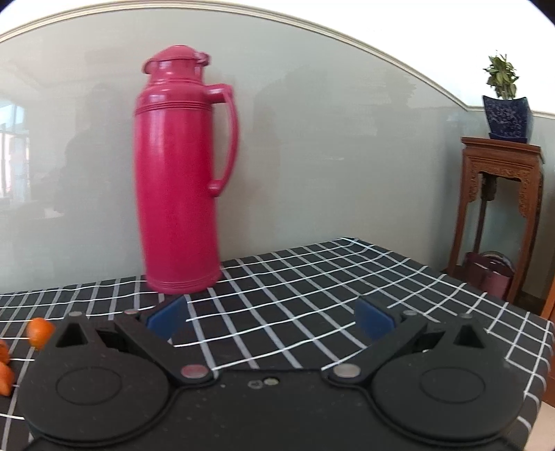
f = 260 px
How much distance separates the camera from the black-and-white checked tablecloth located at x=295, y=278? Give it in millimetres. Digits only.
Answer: 418
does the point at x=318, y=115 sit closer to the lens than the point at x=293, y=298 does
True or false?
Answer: False.
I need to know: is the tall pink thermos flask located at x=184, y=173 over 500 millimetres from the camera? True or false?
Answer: False.
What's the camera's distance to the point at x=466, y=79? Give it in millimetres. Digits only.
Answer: 836
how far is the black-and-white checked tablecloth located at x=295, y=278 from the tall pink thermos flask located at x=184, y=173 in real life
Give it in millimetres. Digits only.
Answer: 237
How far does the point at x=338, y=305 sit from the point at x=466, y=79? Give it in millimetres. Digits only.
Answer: 1350
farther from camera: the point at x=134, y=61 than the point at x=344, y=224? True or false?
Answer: False.
